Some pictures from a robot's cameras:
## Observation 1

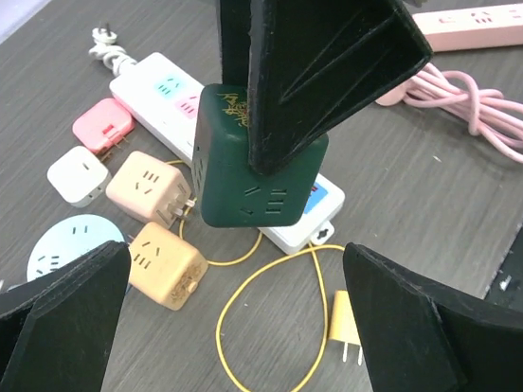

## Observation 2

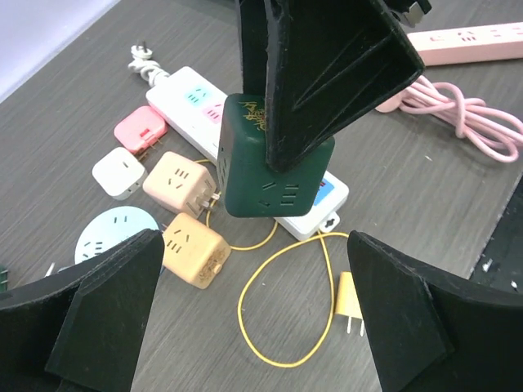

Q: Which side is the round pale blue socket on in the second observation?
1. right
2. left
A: 2
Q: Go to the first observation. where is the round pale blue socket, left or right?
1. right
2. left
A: 2
